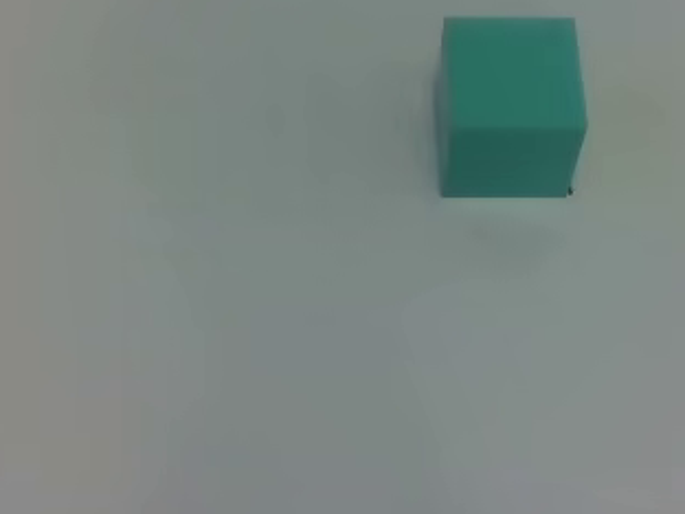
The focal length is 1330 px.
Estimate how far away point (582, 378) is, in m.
0.362
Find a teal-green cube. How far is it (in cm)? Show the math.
Pixel: (510, 91)
Edges: (510, 18), (510, 196)
Size in pixels = 196 - 18 = 178 px
True size ≈ 5.2 cm
Distance from the camera = focal length * true size / size in pixels = 1330 * 5.2 / 178 = 38.9 cm
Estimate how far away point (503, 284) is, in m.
0.377
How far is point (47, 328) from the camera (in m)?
0.364
